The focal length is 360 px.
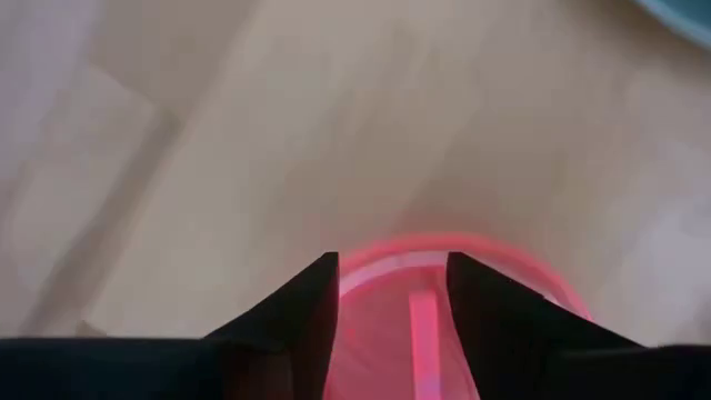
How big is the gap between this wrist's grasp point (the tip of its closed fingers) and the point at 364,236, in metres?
0.044

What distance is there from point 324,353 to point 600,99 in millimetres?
144

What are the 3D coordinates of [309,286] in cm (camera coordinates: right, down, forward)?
(-1.1, 1.8, 7.9)

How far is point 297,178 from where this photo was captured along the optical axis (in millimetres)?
148

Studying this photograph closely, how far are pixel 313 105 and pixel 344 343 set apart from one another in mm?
104

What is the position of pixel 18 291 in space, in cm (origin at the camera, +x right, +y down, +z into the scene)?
(-14.8, 3.8, 15.5)

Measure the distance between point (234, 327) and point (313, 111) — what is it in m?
0.101

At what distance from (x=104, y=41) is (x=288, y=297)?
135mm

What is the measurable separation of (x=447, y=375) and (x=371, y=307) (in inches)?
1.86

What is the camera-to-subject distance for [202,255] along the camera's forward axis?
153mm

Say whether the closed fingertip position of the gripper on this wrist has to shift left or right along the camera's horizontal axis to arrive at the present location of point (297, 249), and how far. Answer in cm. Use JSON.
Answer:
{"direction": "left", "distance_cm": 3.6}

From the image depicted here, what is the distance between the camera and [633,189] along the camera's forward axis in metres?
0.150

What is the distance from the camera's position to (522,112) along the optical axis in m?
0.145

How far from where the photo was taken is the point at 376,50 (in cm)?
14.0

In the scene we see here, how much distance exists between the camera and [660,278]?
0.516 ft

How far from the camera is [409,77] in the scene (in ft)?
0.466

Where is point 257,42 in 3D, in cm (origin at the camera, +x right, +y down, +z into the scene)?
(-4.0, -6.3, 13.9)

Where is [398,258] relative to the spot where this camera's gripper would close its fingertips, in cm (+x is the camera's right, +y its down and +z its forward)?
(0.7, 0.4, 4.5)

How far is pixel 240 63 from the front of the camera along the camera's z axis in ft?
0.462

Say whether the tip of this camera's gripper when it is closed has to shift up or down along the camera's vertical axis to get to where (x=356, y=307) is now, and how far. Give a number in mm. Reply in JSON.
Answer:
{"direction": "down", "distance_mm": 26}

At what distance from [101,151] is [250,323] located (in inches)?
5.02

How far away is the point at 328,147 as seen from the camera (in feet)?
0.481
